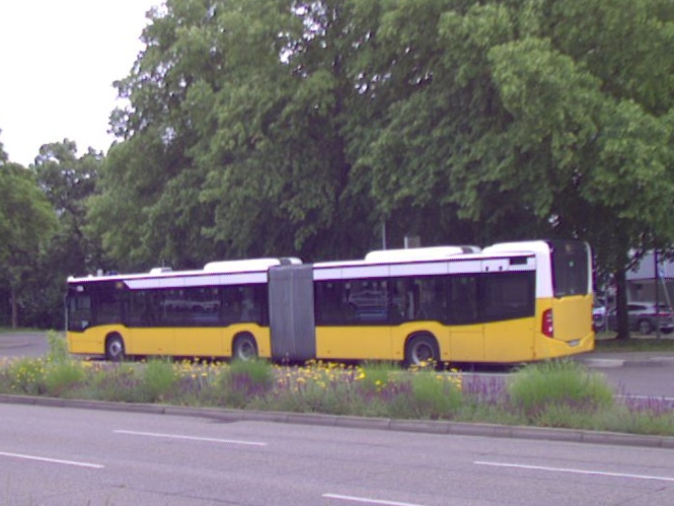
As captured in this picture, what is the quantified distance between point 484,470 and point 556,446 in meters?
3.08

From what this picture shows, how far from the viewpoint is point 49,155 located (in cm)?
7531

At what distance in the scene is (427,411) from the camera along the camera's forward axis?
52.6 ft

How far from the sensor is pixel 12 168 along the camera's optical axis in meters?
50.0

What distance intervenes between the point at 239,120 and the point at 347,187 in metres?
4.03

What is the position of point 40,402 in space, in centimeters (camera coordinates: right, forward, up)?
(-631, 2077, -308)

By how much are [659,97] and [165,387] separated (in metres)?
15.4

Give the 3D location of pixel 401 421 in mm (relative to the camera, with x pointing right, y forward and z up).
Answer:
(973, 15933, -2538)

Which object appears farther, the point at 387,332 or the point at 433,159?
the point at 433,159

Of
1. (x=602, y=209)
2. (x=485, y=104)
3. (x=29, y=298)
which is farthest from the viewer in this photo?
(x=29, y=298)

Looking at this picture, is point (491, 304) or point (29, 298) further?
point (29, 298)

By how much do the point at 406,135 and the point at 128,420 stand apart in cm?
1414

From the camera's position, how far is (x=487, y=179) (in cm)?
2711

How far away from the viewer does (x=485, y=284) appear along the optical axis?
25116 mm

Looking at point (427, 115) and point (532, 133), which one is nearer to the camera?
point (532, 133)

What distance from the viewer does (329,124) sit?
35027 mm

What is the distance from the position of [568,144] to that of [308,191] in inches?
380

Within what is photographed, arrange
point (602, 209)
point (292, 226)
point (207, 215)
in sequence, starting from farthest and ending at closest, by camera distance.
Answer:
point (207, 215), point (292, 226), point (602, 209)

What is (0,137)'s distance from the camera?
49.9 metres

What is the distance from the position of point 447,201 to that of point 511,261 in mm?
4320

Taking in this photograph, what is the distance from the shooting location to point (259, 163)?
32234 mm

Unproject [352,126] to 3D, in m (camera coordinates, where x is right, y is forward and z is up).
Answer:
(0.37, 32.40, 3.84)

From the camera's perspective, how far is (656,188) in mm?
25707
